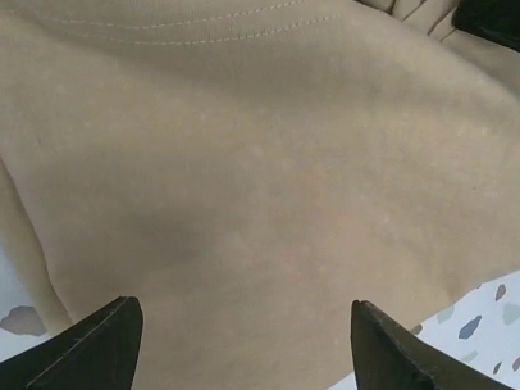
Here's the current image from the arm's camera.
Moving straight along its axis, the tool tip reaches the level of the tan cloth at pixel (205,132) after 63 millimeters.
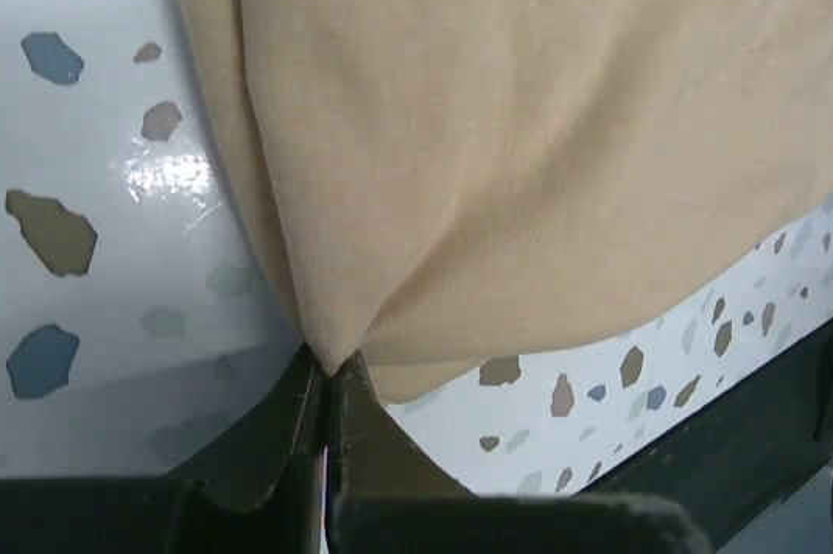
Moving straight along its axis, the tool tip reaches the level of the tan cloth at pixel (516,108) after 52 millimeters.
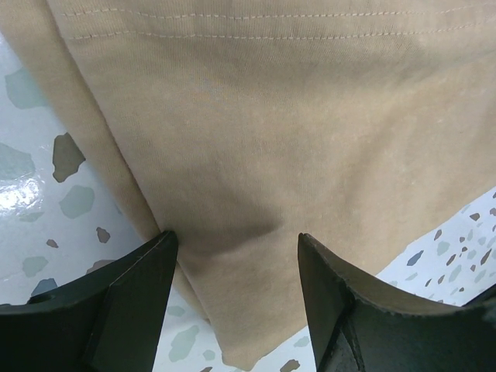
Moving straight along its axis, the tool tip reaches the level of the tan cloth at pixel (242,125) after 33 millimeters.
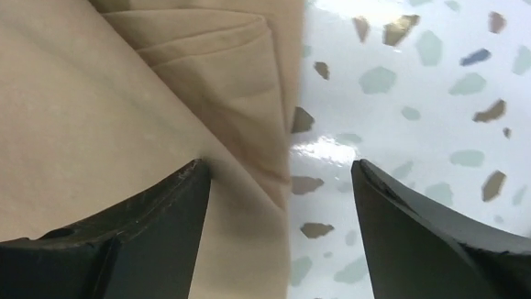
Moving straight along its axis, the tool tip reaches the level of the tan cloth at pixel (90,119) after 23 millimeters.
